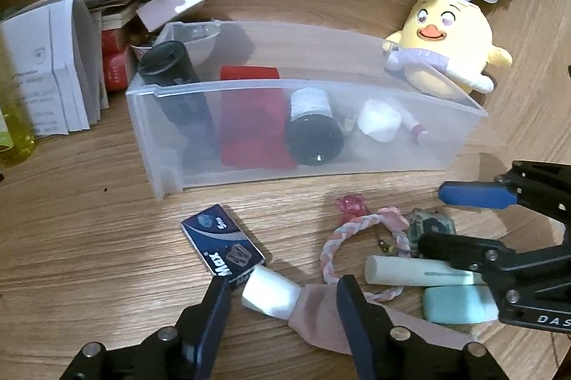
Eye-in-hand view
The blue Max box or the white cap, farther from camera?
The blue Max box
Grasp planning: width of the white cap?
0.024 m
